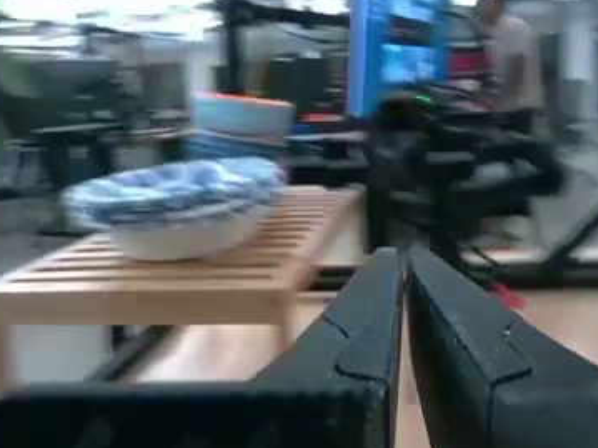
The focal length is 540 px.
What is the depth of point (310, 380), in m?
0.058
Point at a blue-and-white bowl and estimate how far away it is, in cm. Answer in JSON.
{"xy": [177, 210], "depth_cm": 40.7}
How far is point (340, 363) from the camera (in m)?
0.062
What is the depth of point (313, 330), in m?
0.070
